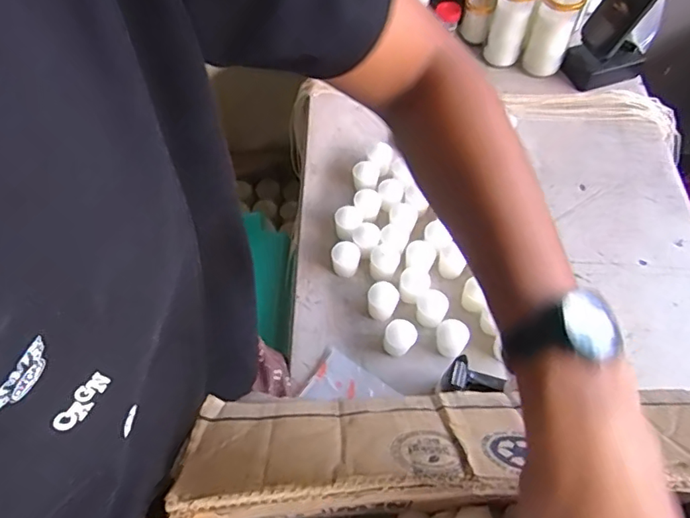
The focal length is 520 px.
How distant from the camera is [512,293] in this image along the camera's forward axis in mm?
252

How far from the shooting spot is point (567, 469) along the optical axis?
0.220 metres

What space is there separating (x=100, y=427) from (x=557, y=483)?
201mm

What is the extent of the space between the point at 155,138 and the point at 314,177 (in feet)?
2.044

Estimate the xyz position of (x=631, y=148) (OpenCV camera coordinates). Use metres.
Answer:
(0.480, -0.185, 0.874)

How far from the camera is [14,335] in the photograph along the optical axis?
182 millimetres

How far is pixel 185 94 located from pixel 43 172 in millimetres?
95

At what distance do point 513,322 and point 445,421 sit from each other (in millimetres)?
151

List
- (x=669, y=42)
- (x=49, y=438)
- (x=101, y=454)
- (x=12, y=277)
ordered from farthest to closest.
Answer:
(x=669, y=42)
(x=101, y=454)
(x=49, y=438)
(x=12, y=277)

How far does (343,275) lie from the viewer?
0.735 m

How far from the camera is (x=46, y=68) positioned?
0.560 feet

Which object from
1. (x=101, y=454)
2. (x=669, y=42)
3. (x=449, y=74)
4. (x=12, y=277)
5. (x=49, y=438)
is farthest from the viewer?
(x=669, y=42)

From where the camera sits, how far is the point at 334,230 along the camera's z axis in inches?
30.52

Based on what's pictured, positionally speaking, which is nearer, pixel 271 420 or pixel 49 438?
pixel 49 438

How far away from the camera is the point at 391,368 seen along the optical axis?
26.30 inches

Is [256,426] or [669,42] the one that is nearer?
[256,426]

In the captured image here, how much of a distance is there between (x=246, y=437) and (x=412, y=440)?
115mm

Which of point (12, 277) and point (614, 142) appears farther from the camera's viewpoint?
point (614, 142)

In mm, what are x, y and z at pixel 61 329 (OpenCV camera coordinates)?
(-108, 27, 198)

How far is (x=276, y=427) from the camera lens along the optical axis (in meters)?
0.377

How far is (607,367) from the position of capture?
0.222 metres

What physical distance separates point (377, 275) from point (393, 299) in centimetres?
4.7

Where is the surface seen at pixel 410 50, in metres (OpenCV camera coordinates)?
(0.040, -0.128, 0.320)
